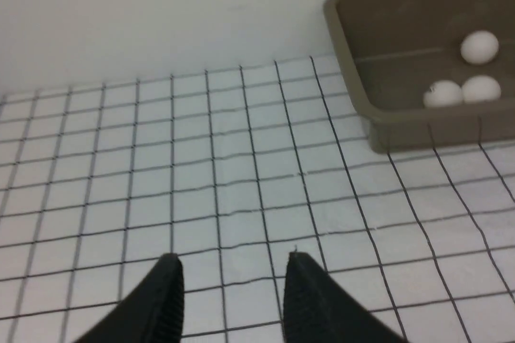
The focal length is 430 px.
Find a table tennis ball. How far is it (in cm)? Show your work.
Pixel: (480, 43)
Edges: (479, 30), (479, 64)
Span in pixels = 64 - 30 = 34 px
True span ~ 4.1 cm
Depth = focal length * true span / span in pixels = 430 * 4.1 / 34 = 51.9 cm
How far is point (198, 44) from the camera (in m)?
0.564
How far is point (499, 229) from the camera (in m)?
0.398
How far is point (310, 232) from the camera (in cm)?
41.9
